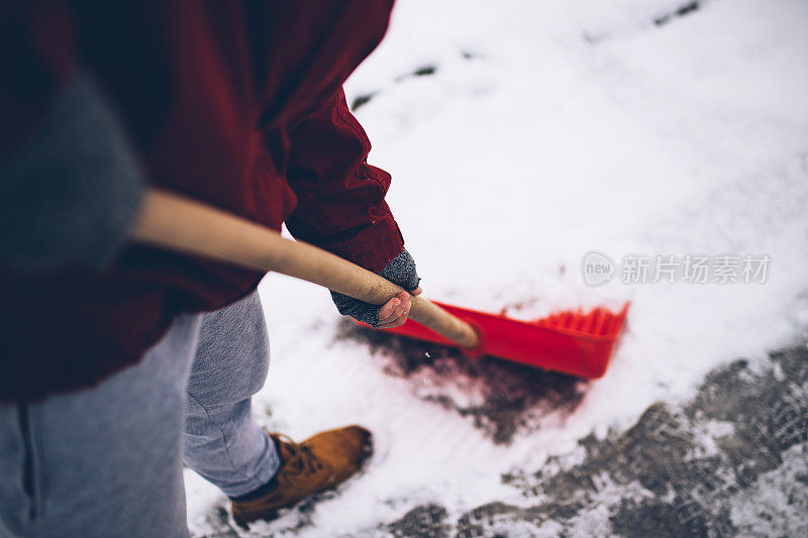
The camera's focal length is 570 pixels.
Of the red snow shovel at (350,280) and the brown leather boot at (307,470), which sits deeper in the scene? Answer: The brown leather boot.
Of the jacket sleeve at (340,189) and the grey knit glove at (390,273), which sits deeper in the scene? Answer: The grey knit glove.
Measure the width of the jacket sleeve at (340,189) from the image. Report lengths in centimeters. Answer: ~15.3 centimeters.
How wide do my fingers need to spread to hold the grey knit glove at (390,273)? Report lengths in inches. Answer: ~3.3 inches.
